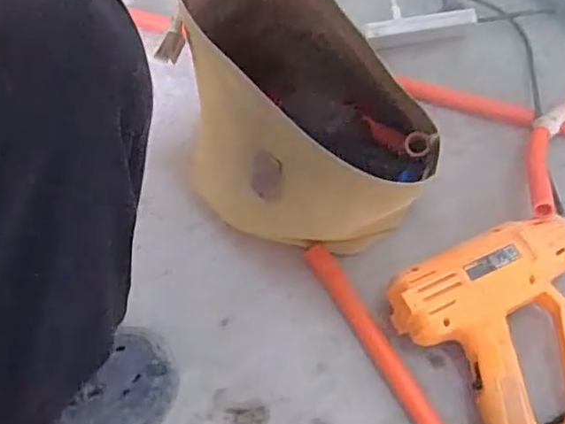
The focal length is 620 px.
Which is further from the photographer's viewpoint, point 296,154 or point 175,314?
point 175,314

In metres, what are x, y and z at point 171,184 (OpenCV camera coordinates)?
(-0.129, -0.032, 0.713)

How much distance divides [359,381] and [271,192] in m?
0.201

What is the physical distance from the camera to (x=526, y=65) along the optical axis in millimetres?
817

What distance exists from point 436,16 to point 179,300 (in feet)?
1.606

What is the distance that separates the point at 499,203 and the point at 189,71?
1.445 ft

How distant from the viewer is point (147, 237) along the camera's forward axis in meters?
0.671

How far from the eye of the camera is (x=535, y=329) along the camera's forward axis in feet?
2.005

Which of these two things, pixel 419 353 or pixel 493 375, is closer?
pixel 493 375

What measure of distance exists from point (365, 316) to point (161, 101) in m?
0.397

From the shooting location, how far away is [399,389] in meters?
0.590

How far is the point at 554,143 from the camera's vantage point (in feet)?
2.396

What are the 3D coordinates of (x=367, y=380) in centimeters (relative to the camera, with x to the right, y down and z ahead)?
(7.9, 15.8, 59.5)

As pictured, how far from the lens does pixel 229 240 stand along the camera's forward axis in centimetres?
66.8

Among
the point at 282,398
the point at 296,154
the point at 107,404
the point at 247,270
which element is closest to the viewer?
the point at 296,154

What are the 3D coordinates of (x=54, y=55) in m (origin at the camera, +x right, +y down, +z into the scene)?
(-0.111, -0.077, 0.294)

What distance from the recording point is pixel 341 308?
0.630m

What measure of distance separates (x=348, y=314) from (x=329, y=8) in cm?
29.8

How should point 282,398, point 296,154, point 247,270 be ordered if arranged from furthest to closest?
point 247,270
point 282,398
point 296,154

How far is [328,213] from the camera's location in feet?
1.777

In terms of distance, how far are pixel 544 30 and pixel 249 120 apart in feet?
1.793

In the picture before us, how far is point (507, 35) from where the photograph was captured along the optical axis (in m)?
0.830

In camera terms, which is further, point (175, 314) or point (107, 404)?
point (175, 314)
